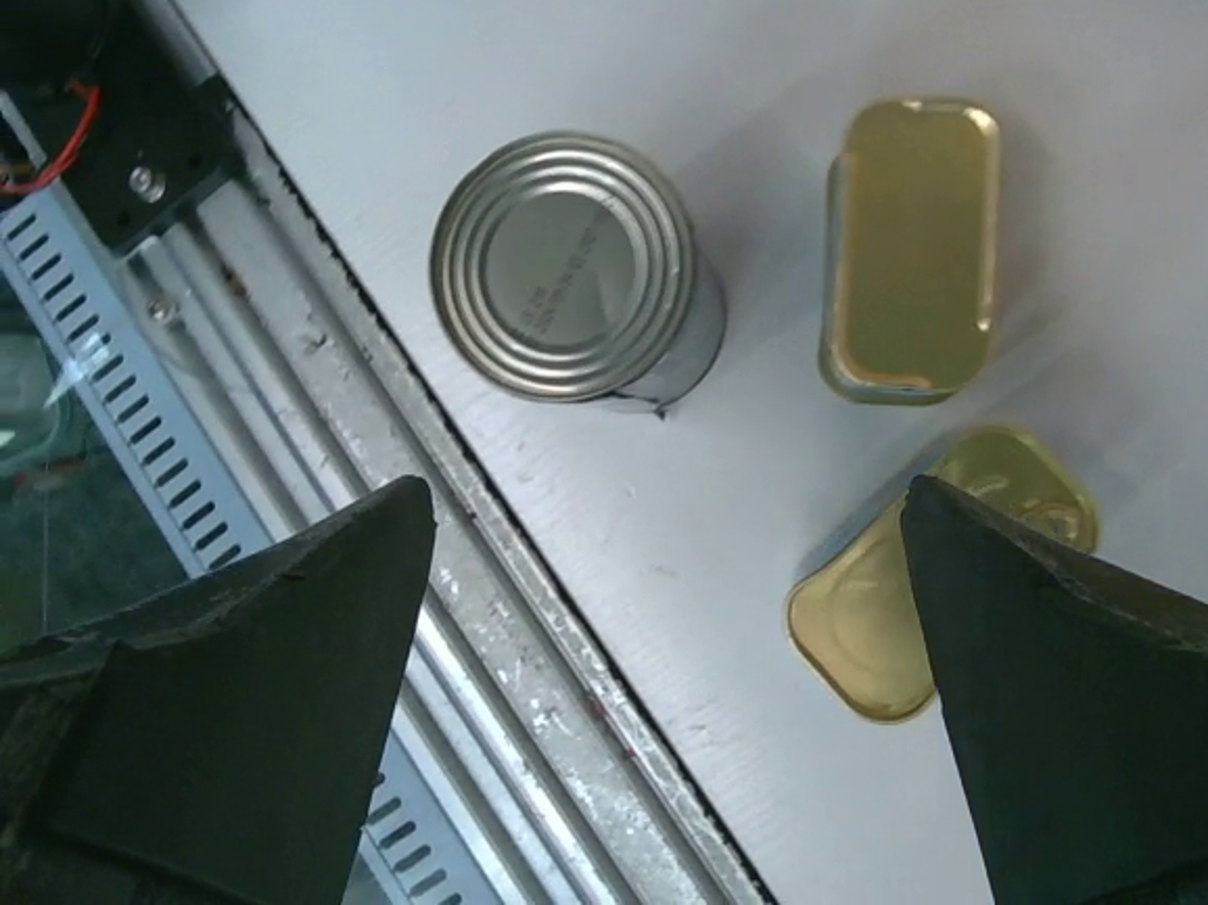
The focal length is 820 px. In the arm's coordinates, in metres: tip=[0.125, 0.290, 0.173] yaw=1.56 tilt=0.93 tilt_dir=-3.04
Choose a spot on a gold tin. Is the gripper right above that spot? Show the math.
Gold tin: pixel (912, 184)
Spot straight below the gripper: (730, 460)
Error right in the image: about 0.063 m
Error up in the image: about 0.091 m
Image right, in the arm's axes = (cos(yaw), sin(yaw)) = (cos(1.56), sin(1.56)) = (0.011, 1.000)
Image up, in the arm's axes = (-sin(yaw), cos(yaw)) = (-1.000, 0.011)
Move = error right * image right + error up * image up = 0.063 * (0.011, 1.000) + 0.091 * (-1.000, 0.011) = (-0.090, 0.064) m
New position = tip + move = (0.125, 0.290) + (-0.090, 0.064) = (0.035, 0.354) m
Length of the move = sqrt((-0.090)^2 + 0.064^2) = 0.110 m
Lined up (within 0.02 m)? 0.110 >= 0.02, so no
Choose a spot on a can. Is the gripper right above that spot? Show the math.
Can: pixel (577, 293)
Spot straight below the gripper: (730, 460)
Error right in the image: about -0.033 m
Error up in the image: about 0.049 m
Image right, in the arm's axes = (cos(yaw), sin(yaw)) = (cos(1.56), sin(1.56)) = (0.011, 1.000)
Image up, in the arm's axes = (-sin(yaw), cos(yaw)) = (-1.000, 0.011)
Move = error right * image right + error up * image up = -0.033 * (0.011, 1.000) + 0.049 * (-1.000, 0.011) = (-0.049, -0.032) m
New position = tip + move = (0.125, 0.290) + (-0.049, -0.032) = (0.076, 0.258) m
Length of the move = sqrt((-0.049)^2 + (-0.032)^2) = 0.059 m
Lined up (within 0.02 m)? 0.059 >= 0.02, so no
